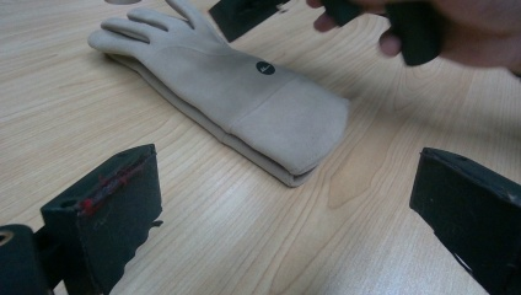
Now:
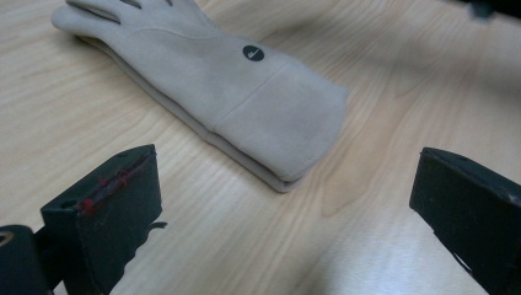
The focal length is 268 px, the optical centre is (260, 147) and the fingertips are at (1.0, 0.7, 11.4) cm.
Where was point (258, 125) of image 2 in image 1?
[269, 127]
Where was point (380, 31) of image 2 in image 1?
[377, 57]
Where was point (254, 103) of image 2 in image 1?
[266, 109]
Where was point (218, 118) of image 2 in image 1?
[234, 121]
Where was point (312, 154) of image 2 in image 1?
[319, 151]
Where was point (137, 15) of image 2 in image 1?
[164, 35]
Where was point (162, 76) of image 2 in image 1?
[185, 86]
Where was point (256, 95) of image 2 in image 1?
[267, 102]
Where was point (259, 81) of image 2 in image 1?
[271, 91]
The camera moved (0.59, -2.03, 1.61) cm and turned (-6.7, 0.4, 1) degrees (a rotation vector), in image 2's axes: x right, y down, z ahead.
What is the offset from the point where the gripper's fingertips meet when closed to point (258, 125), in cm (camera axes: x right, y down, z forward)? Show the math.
Match in image 1: (269, 127)
Lens distortion: small
Corrected for the turn = (269, 127) rotated by (6.7, -0.4, -1) degrees = (267, 95)
Shift in y = 95 - 125 = -30 px
Pixels from centre = 95 - 147 = -52 px
Depth = (focal length · move down - pixels from centre · move ahead) / shift = (268 · (-2.03) - (-52) · 1.61) / (-30) = (-544.04 - (-83.72)) / (-30) = -460.32 / (-30) = 15.3 cm
Right of the camera = (x - centre x) · depth / focal length = (258 - 260) · 15.3 / 268 = -0.1 cm
Down from the camera = (y - centre y) · depth / focal length = (125 - 147) · 15.3 / 268 = -1.3 cm
Offset = (right, down, depth) - fingertips = (-0.1, -1.3, 15.3) - (1.0, 0.7, 11.4) = (-1.1, -2.0, 3.9) cm
Between the fingers? no
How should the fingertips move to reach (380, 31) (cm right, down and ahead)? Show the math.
Match in image 1: (377, 57)
Lens distortion: small
Corrected for the turn = (377, 57) rotated by (6.7, -0.4, -1) degrees = (378, 19)
Shift in y = 19 - 31 = -12 px
Pixels from centre = 19 - 147 = -128 px
Depth = (focal length · move down - pixels from centre · move ahead) / shift = (268 · (-2.03) - (-128) · 1.61) / (-12) = (-544.04 - (-206.08)) / (-12) = -337.96 / (-12) = 28.2 cm
Right of the camera ≈ 12.7 cm
Down from the camera ≈ -12.4 cm
Offset = (right, down, depth) - fingertips = (12.7, -12.4, 28.2) - (1.0, 0.7, 11.4) = (11.7, -13.1, 16.8) cm
Between the fingers? no
